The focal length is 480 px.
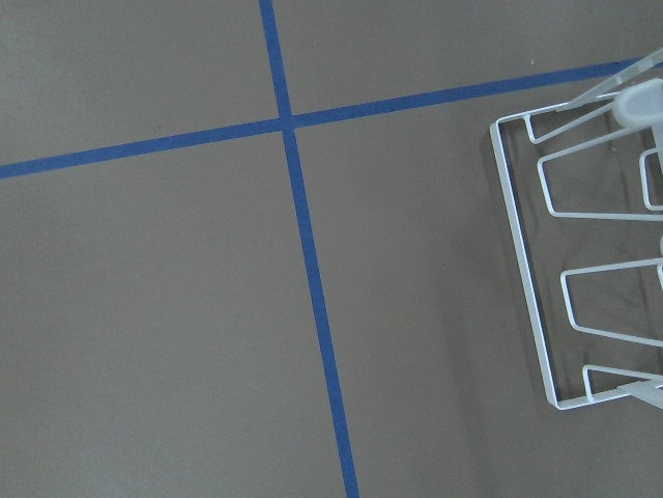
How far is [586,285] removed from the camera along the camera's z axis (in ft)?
1.255

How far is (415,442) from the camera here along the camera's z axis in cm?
38.0

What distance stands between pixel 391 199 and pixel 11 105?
0.305 meters

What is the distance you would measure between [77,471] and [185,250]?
0.632 feet

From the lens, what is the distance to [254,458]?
0.378 meters

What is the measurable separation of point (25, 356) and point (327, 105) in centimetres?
30.7

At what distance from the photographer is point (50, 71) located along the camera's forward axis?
1.223 ft

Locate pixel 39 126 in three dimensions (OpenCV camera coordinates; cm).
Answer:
(-22.7, -9.7, 37.3)

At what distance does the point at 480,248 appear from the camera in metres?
0.381

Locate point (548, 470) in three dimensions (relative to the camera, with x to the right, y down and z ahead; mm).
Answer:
(173, 175, 383)

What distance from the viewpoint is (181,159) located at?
0.375m

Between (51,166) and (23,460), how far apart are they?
230mm

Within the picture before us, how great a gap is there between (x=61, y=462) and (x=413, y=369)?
11.22 inches

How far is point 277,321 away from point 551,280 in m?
0.220

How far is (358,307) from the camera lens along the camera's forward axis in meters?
0.379

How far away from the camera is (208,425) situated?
377 mm

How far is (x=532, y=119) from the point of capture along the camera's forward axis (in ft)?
1.248

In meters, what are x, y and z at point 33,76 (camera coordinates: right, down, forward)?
(-0.232, -0.136, 0.373)
